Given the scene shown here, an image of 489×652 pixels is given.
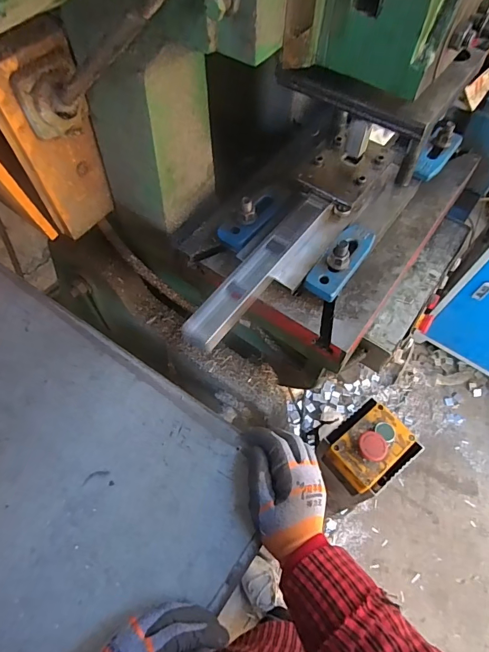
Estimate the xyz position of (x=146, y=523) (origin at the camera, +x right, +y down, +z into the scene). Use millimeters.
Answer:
(-107, 216, 440)

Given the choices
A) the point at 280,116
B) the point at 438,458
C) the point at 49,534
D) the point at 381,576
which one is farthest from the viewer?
the point at 438,458

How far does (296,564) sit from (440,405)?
1180mm

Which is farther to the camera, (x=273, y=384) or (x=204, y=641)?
(x=273, y=384)

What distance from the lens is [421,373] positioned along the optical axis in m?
1.433

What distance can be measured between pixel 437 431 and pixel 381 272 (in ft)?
3.096

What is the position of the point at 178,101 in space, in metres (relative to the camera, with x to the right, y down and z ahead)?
(-0.086, -0.291, 0.522)

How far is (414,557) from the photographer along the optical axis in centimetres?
117.6

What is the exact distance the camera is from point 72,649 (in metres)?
0.387

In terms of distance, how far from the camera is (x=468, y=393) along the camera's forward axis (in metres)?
1.400

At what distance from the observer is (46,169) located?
570 mm

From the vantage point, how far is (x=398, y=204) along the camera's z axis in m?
0.671

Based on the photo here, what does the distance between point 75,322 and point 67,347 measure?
0.125ft

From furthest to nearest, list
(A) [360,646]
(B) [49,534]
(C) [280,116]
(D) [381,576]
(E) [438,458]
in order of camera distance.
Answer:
(E) [438,458]
(D) [381,576]
(C) [280,116]
(B) [49,534]
(A) [360,646]

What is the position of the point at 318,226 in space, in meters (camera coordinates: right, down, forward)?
(0.114, -0.154, 0.623)

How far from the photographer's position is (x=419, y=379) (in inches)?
55.91

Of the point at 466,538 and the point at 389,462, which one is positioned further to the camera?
the point at 466,538

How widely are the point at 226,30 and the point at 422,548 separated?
1.352m

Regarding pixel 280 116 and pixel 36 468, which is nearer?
pixel 36 468

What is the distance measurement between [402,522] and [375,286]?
3.054 feet

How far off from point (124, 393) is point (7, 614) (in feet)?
0.790

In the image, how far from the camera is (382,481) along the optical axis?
54.6cm

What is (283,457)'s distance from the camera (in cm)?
43.1
